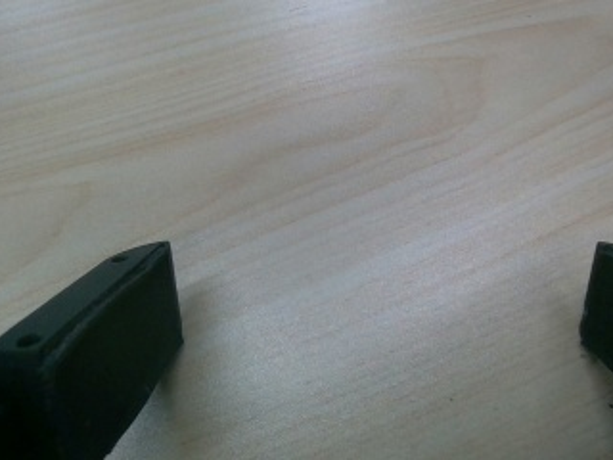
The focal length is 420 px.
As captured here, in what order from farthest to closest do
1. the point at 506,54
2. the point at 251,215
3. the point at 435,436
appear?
the point at 506,54 → the point at 251,215 → the point at 435,436

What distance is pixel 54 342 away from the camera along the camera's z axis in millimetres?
59

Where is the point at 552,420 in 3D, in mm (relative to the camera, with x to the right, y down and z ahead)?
(55, 43, 88)

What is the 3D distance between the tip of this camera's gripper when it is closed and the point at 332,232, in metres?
0.013

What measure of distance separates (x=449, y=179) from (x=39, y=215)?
116 mm

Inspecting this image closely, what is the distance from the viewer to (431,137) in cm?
12.5

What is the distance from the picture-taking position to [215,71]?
0.143 meters

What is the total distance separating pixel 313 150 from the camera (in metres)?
0.125

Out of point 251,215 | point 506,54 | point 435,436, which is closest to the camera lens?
point 435,436

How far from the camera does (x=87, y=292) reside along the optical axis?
70 mm

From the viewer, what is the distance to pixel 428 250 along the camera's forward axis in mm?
109

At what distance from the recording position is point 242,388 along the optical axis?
0.096 m

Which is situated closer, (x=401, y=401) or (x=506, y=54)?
(x=401, y=401)

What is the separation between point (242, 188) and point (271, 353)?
47mm

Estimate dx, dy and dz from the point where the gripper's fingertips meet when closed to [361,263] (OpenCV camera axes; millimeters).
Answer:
(-4, 1, -4)

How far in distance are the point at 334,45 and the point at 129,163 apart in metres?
0.079

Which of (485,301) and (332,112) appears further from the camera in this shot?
(332,112)

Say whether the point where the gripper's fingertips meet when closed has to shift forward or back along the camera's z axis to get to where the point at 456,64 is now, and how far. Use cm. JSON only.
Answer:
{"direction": "forward", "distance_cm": 2.6}

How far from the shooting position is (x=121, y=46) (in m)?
0.151

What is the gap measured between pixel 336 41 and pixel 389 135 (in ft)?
0.148

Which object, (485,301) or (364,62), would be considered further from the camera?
(364,62)

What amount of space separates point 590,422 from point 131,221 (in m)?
0.124

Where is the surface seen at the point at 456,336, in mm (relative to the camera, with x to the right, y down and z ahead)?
(36, 26, 98)

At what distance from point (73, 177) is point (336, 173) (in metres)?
0.077

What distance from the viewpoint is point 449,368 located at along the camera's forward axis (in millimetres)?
95

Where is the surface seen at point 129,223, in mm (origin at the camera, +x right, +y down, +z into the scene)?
(-48, -2, 118)

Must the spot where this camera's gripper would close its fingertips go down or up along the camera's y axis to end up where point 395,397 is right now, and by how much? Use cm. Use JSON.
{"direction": "down", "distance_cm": 3.1}
